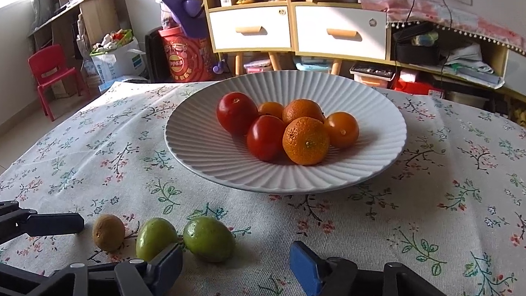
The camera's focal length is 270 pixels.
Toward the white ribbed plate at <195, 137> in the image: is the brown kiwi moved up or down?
up
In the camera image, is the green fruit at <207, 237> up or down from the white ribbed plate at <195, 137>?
down
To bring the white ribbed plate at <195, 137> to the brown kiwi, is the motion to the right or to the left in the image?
left
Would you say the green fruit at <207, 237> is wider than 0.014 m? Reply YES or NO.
YES.
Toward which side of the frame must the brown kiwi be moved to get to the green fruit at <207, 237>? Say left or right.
right
